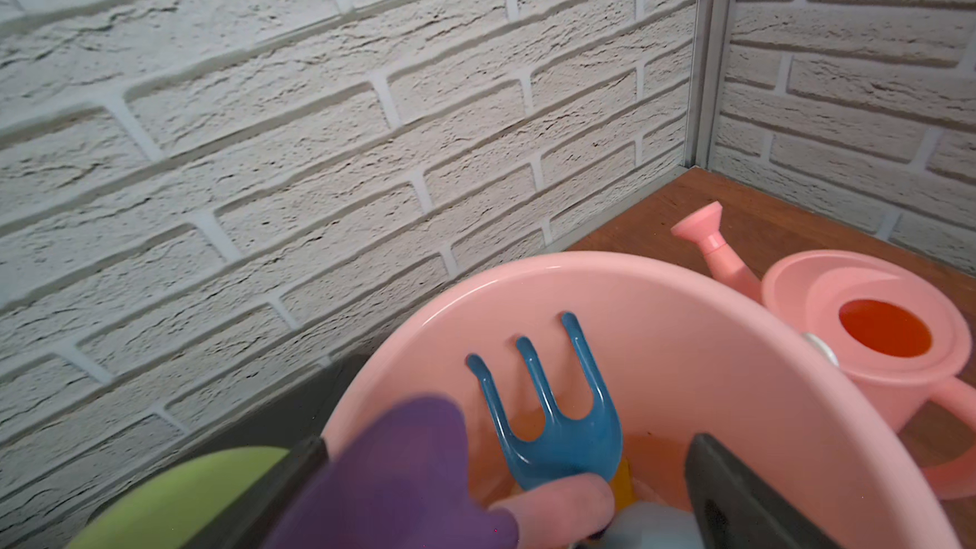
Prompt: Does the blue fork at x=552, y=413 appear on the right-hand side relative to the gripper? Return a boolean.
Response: True

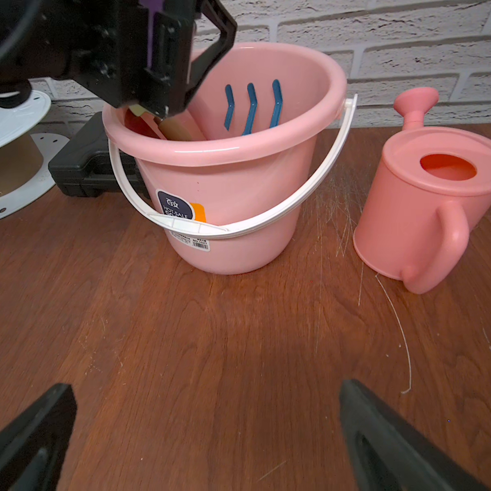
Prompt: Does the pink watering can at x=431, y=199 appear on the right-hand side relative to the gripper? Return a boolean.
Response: True

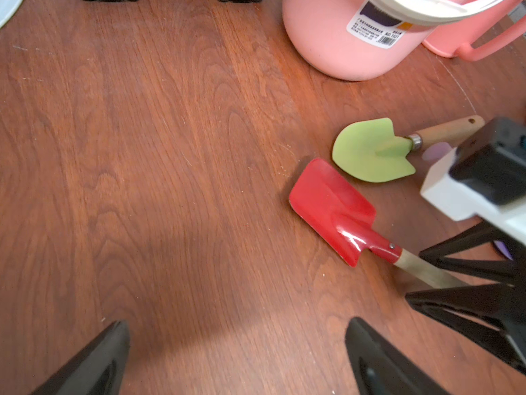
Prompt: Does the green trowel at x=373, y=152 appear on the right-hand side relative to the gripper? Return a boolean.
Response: True

